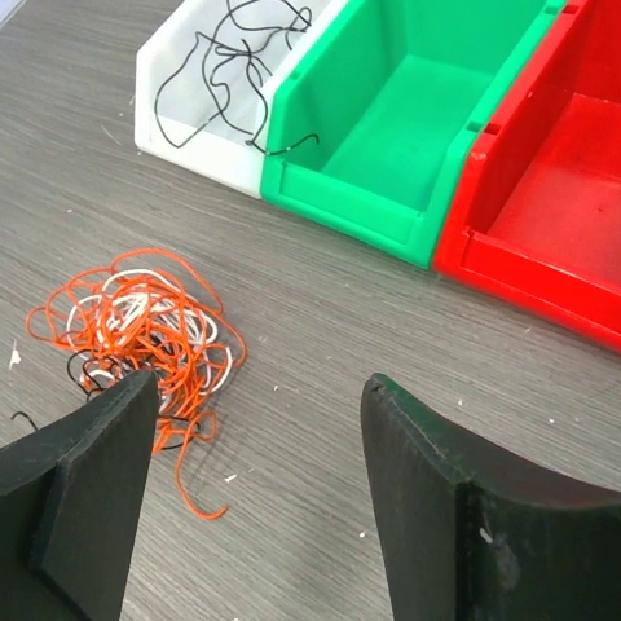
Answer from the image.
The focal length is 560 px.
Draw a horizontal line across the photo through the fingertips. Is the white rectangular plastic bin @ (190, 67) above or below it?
In the photo, the white rectangular plastic bin @ (190, 67) is above the fingertips.

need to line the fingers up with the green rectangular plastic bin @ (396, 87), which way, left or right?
The answer is right.

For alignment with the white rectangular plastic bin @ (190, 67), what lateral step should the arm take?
Just about 5.0 cm left.

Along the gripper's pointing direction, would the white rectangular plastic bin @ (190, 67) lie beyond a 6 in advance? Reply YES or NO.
YES

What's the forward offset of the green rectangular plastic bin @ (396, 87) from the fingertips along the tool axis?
The green rectangular plastic bin @ (396, 87): 30.8 cm.

